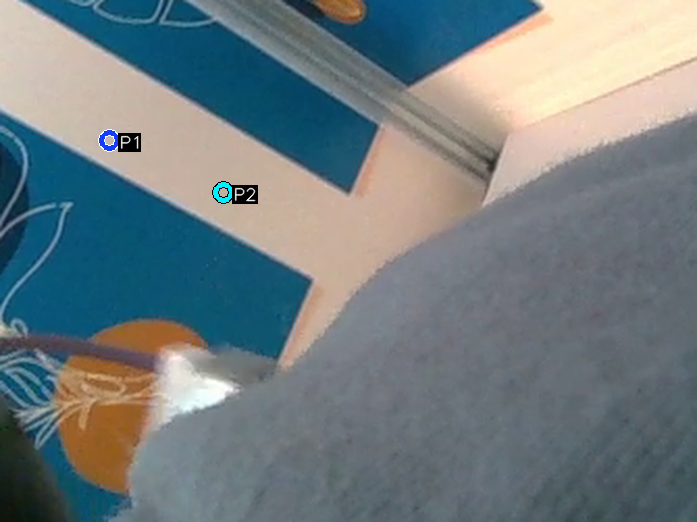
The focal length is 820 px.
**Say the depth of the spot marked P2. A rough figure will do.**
87 cm or so.

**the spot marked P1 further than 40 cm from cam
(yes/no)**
Yes.

